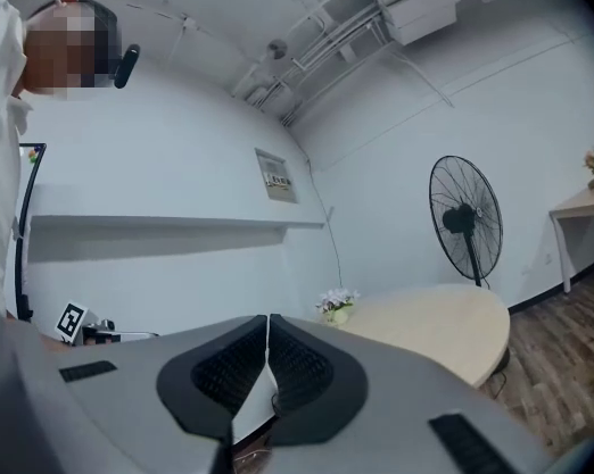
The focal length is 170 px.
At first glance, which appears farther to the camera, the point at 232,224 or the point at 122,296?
the point at 232,224

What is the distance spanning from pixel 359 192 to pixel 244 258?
1.45 meters

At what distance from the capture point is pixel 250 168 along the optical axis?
4.416 feet

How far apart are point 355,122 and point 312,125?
612 mm

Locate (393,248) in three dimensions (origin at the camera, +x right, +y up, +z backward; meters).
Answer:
(1.010, -0.121, -1.723)

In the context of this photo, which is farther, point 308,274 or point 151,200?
point 308,274

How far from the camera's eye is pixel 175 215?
74.7cm

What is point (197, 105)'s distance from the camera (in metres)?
1.09

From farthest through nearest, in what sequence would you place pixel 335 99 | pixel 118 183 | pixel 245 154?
1. pixel 335 99
2. pixel 245 154
3. pixel 118 183

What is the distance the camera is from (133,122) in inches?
25.05

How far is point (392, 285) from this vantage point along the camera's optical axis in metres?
1.73

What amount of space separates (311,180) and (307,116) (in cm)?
97.8

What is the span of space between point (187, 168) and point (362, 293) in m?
2.06

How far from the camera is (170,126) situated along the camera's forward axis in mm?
841

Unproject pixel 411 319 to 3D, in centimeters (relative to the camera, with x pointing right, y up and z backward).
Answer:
(49.1, -34.8, -63.8)

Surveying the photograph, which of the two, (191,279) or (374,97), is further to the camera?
(374,97)

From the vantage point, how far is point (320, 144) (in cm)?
211.5

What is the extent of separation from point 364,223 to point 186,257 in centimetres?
174.4

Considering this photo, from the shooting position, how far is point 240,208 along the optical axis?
111.3 cm

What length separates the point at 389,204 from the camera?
172.1 cm

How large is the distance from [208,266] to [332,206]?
5.199 feet

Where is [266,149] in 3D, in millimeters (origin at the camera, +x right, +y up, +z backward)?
(-295, 910, -1639)

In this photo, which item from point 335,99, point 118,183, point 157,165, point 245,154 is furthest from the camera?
point 335,99
